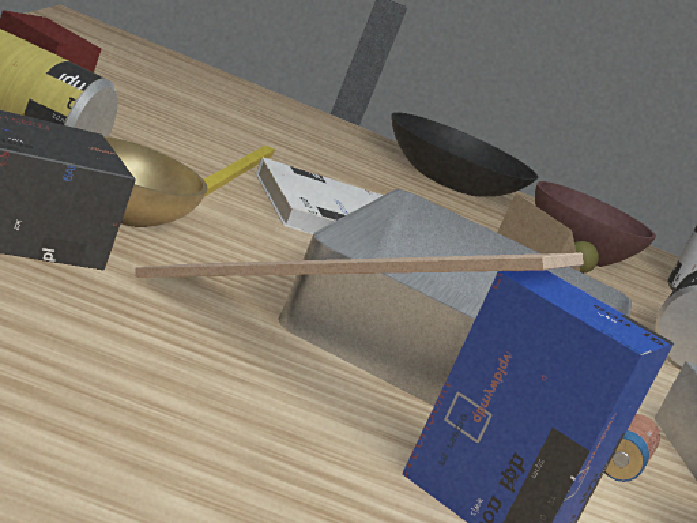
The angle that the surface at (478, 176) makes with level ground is 55°.
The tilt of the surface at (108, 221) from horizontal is 90°.
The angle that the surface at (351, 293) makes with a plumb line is 0°.
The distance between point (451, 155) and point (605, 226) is 174 millimetres.
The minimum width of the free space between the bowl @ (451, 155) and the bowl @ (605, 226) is 16 millimetres.
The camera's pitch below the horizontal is 17°.
